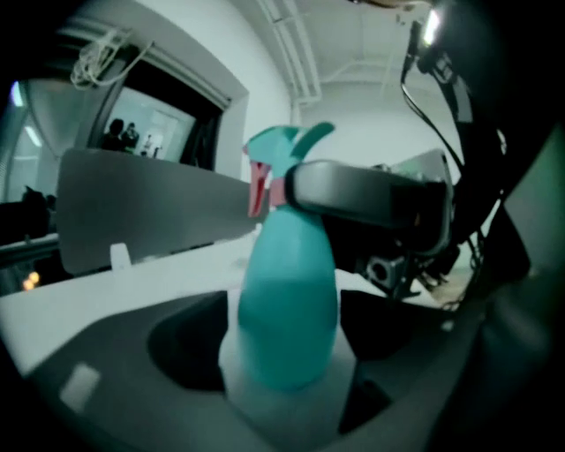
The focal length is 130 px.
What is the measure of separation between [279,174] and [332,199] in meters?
0.042

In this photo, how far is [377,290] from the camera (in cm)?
19.2

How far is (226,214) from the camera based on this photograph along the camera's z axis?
464 millimetres

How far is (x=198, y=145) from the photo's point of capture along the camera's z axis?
79.9 cm

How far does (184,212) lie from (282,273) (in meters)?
0.375

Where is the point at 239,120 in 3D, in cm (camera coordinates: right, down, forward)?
(-30.4, -73.3, 74.7)

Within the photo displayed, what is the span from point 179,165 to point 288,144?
349mm

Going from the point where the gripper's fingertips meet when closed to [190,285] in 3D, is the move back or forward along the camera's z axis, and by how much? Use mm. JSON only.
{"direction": "forward", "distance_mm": 78}

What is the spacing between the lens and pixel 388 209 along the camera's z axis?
7.3 cm

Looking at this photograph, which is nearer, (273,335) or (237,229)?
(273,335)

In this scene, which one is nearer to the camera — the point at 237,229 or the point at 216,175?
the point at 216,175

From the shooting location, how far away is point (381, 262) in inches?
4.49

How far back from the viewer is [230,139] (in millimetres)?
783

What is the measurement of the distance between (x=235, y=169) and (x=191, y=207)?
1.838 ft

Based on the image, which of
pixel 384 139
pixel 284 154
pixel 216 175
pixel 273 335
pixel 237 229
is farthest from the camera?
pixel 384 139

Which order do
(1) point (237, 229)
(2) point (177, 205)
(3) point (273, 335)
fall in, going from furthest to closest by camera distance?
(1) point (237, 229) → (2) point (177, 205) → (3) point (273, 335)

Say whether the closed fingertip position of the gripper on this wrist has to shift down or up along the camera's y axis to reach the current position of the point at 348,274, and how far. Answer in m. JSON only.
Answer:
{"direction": "down", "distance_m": 0.048}

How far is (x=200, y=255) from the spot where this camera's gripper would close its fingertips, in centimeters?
31.9

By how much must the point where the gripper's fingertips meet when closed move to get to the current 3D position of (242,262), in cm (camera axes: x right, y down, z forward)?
(-11.0, 3.5, 20.4)

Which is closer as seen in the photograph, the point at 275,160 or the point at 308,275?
the point at 308,275

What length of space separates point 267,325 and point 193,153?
1.162 m

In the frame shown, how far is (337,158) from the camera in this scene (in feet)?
5.917

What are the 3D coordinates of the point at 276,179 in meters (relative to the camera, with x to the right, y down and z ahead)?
(-0.005, -0.033, 0.091)

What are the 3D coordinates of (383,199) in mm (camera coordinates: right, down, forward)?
(63, -18, 72)

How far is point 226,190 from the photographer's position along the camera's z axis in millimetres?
449

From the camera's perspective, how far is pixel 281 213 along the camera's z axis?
0.294ft

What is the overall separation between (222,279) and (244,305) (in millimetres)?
185
